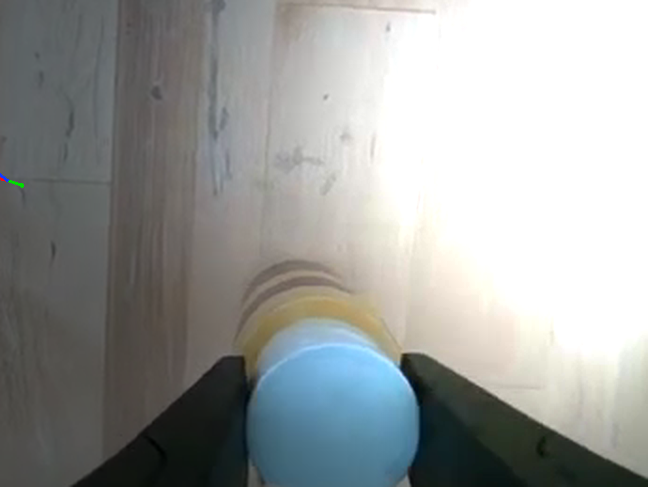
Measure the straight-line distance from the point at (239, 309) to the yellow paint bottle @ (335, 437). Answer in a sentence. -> The real-world distance between the point at (239, 309) and the yellow paint bottle @ (335, 437) is approximately 101 millimetres.
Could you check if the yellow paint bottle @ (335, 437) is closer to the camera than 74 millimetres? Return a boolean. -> false
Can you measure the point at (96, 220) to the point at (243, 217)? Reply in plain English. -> Straight-line distance, the point at (96, 220) to the point at (243, 217): 46 millimetres.
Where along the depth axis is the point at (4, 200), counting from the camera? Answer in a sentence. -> The distance from the camera to the point at (4, 200) comes out to 180 millimetres.
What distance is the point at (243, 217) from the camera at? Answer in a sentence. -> From the lens, the point at (243, 217) is about 189 millimetres away.
